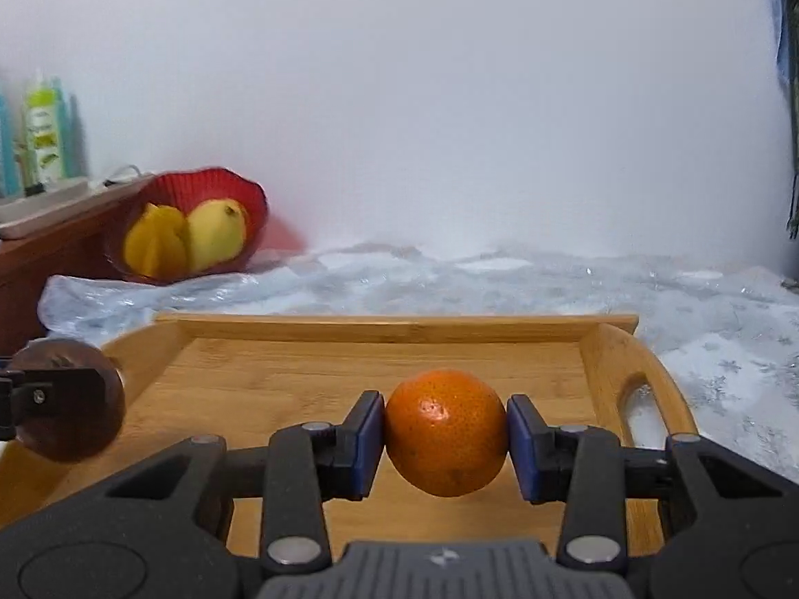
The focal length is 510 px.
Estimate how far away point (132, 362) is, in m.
0.32
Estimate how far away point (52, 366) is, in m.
0.17
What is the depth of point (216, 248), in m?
0.54
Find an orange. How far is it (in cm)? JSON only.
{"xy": [446, 438], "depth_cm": 12.6}
